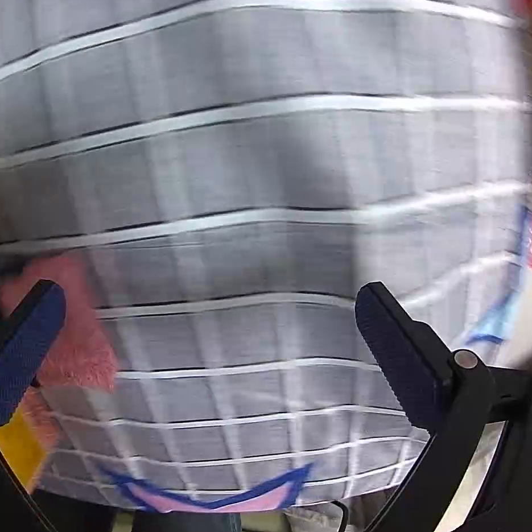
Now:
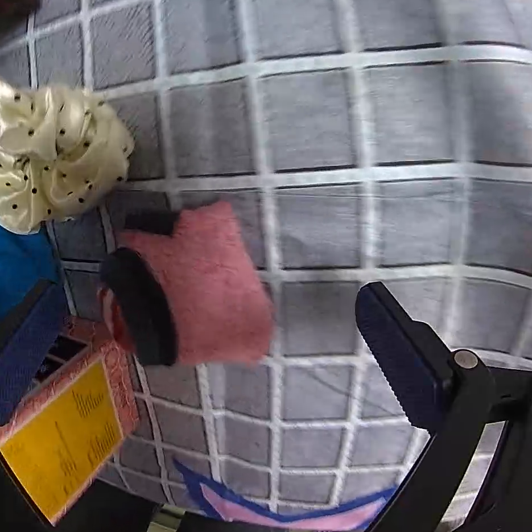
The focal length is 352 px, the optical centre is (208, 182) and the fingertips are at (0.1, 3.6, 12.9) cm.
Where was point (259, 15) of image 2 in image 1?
[77, 92]
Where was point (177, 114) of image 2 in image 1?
[22, 187]
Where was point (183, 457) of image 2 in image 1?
[103, 461]
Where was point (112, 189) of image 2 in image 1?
out of view
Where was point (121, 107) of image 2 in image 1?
out of view
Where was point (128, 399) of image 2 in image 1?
[43, 418]
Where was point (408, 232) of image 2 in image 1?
[225, 271]
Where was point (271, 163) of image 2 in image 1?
[98, 224]
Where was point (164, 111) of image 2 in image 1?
[12, 185]
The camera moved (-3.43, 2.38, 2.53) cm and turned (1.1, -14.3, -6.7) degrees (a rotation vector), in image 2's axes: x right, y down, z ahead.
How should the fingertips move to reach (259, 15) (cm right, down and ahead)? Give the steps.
Same point in image 1: (77, 92)
Lens distortion: too large to triangulate
Estimated depth ~ 11.6 cm
Right of the camera ~ 1.9 cm
Down from the camera ~ -6.0 cm
Offset = (right, down, depth) - fingertips = (1.9, -6.0, 11.6) - (0.1, 3.6, 12.9) = (1.8, -9.6, -1.3) cm
Is that point where the fingertips would close? no
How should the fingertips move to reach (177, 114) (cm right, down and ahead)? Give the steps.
Same point in image 1: (22, 187)
Lens distortion: noticeable, but triangulation still works here
Without the rotation = (22, 187) rotated by (-1.1, 14.3, 6.7) degrees = (123, 178)
Parallax in y = 178 - 114 = 64 px
Pixels from centre = 178 - 182 = -4 px
Depth = (focal length * move down - pixels from centre * move ahead) / parallax = (352 * 2.38 - (-4) * 2.53) / 64 = (837.76 - (-10.12)) / 64 = 847.88 / 64 = 13.2 cm
Right of the camera = (x - centre x) * depth / focal length = (177 - 208) * 13.2 / 352 = -1.2 cm
Down from the camera = (y - centre y) * depth / focal length = (114 - 182) * 13.2 / 352 = -2.5 cm
Offset = (right, down, depth) - fingertips = (-1.2, -2.5, 13.2) - (0.1, 3.6, 12.9) = (-1.3, -6.1, 0.3) cm
Is that point where the fingertips would close? no
